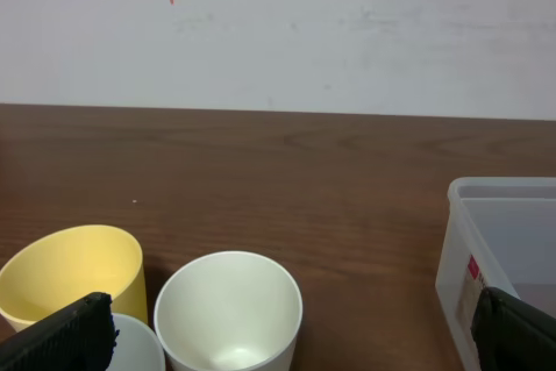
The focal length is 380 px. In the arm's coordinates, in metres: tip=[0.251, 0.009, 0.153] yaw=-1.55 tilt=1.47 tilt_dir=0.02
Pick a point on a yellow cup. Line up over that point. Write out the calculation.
Yellow cup: at (83, 261)
Spot straight below the gripper: below the image
Error right in the image ≈ -0.132 m
Error up in the image ≈ 0.119 m
Image right, in the arm's axes = (cos(yaw), sin(yaw)) = (cos(-1.55), sin(-1.55)) = (0.021, -1.000)
Image up, in the arm's axes = (-sin(yaw), cos(yaw)) = (1.000, 0.021)
Move = error right · image right + error up · image up = -0.132 · (0.021, -1.000) + 0.119 · (1.000, 0.021) = (0.116, 0.134) m
Target = tip + move = (0.251, 0.009) + (0.116, 0.134) = (0.367, 0.143) m
Distance to move = √(0.116² + 0.134²) = 0.177 m
Lined up before moving (within 0.02 m)? 0.177 ≥ 0.02, so no
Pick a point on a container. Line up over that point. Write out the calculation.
Container: at (551, 237)
Spot straight below the gripper: below the image
Error right in the image ≈ 0.210 m
Error up in the image ≈ 0.161 m
Image right, in the arm's axes = (cos(yaw), sin(yaw)) = (cos(-1.55), sin(-1.55)) = (0.021, -1.000)
Image up, in the arm's axes = (-sin(yaw), cos(yaw)) = (1.000, 0.021)
Move = error right · image right + error up · image up = 0.210 · (0.021, -1.000) + 0.161 · (1.000, 0.021) = (0.165, -0.207) m
Target = tip + move = (0.251, 0.009) + (0.165, -0.207) = (0.416, -0.198) m
Distance to move = √(0.165² + (-0.207)²) = 0.265 m
Lined up before moving (within 0.02 m)? 0.265 ≥ 0.02, so no
